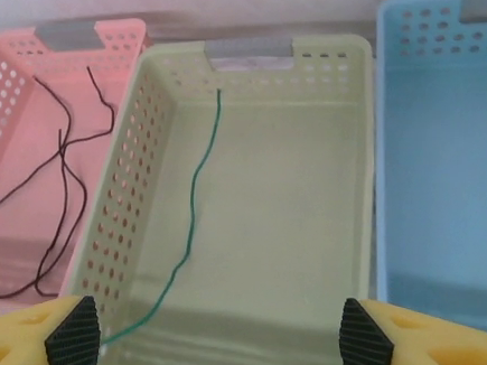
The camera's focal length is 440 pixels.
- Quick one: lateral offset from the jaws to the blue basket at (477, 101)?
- Right: 0.226 m.
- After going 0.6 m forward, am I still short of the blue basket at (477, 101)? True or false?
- False.
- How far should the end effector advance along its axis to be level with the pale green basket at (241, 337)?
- Roughly 0.184 m.
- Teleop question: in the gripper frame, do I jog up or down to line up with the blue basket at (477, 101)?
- Down.
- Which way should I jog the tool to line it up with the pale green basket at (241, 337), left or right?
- Right.
